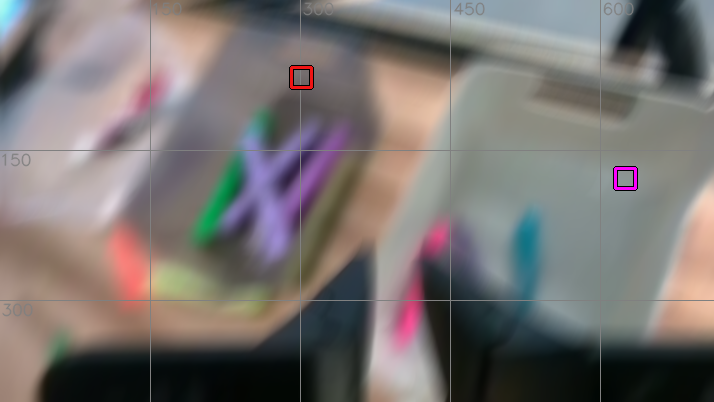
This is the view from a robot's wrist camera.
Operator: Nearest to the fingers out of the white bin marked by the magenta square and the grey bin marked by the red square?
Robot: white bin
